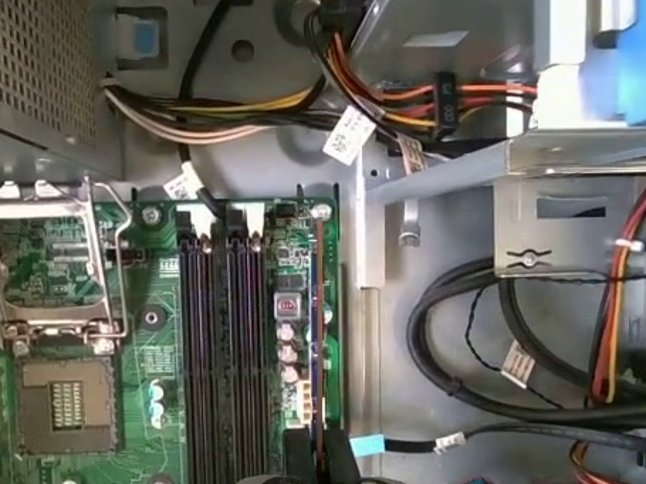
Query: After applying np.flipud to the image, which would appear higher, the metal bracket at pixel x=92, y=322 or the square processor socket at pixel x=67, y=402?
Result: The square processor socket
Query: To slip past the metal bracket without contact, should the gripper travel along the left or right part of the frame?
Result: Right
Query: If the robot kept only the right half of the image, would the square processor socket still be visible?
Result: No
